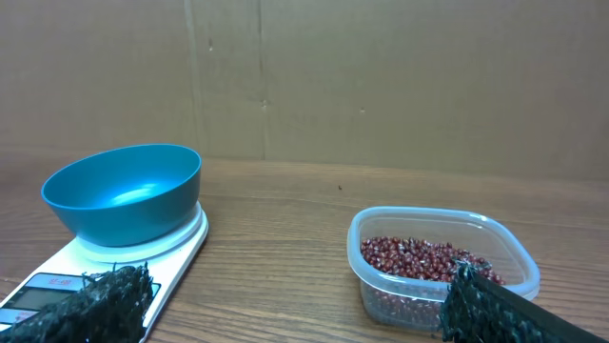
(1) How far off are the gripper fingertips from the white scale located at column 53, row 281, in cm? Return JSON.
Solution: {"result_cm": 34.4}
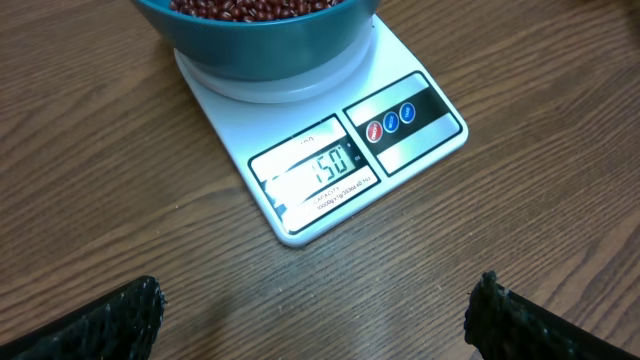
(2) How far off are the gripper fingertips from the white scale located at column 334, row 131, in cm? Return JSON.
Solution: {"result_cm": 13.8}
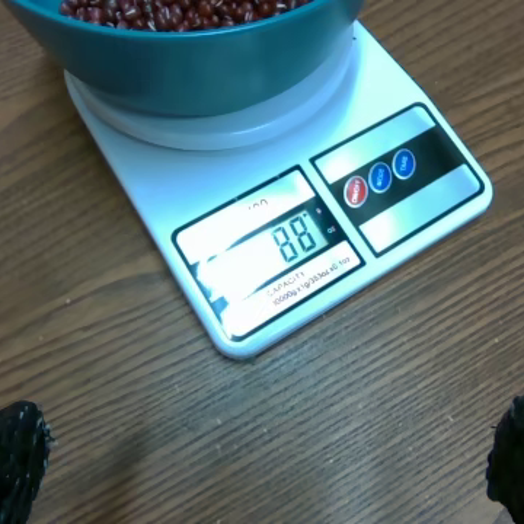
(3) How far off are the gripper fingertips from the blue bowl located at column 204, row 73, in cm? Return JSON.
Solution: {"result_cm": 12.0}
